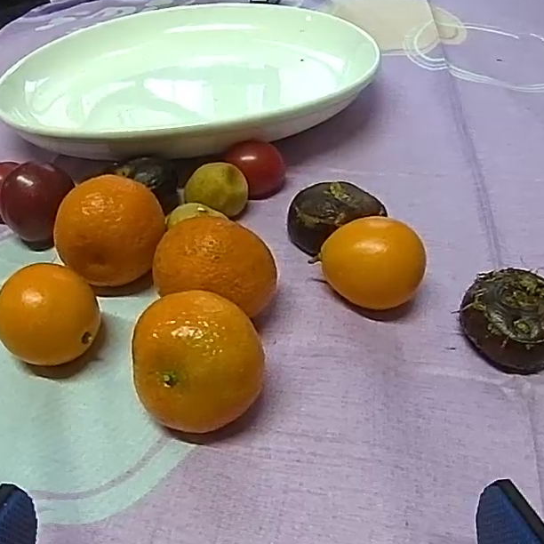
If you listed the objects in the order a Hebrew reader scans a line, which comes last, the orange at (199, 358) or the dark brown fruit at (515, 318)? The orange
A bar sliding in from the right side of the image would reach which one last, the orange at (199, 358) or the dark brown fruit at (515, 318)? The orange
